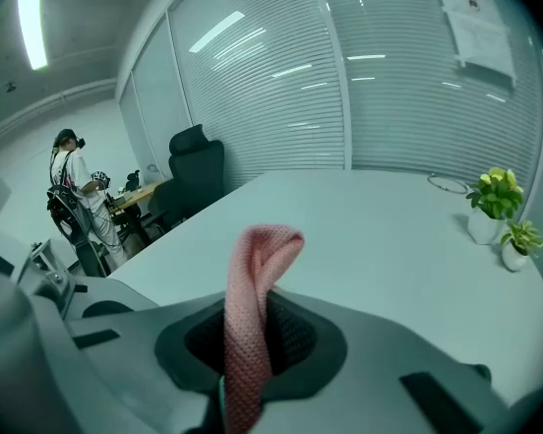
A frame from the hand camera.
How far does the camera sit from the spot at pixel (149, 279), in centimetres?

~24.3 cm

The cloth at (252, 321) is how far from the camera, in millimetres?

~68 mm

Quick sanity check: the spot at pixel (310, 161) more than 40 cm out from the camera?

yes

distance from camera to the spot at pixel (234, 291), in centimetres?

~7.3 cm

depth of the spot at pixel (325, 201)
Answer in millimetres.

~415 mm

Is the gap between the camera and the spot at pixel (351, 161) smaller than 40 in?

yes

